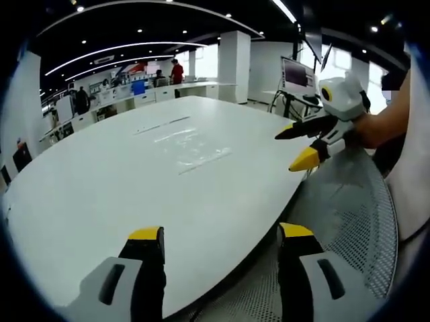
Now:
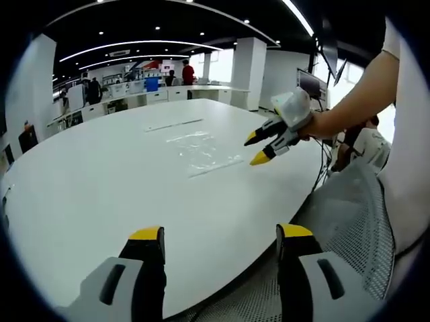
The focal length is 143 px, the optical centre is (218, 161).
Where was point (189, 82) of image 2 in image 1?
[178, 81]
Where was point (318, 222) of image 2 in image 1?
[314, 209]
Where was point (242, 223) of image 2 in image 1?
[235, 215]
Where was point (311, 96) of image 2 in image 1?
[298, 84]
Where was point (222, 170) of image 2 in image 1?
[212, 164]
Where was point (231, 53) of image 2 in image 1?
[215, 48]
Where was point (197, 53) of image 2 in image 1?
[182, 51]
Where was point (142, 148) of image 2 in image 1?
[132, 151]
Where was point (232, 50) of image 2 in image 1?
[216, 45]
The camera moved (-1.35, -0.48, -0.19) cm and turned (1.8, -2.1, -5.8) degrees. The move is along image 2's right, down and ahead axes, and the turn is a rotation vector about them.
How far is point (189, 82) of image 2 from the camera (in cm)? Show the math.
Same point in image 1: (178, 81)
Lens distortion: too large to triangulate
Depth ≈ 386.6 cm
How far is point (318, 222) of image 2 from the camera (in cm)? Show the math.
Same point in image 1: (314, 209)
Lens distortion: too large to triangulate
Depth ≈ 20.1 cm
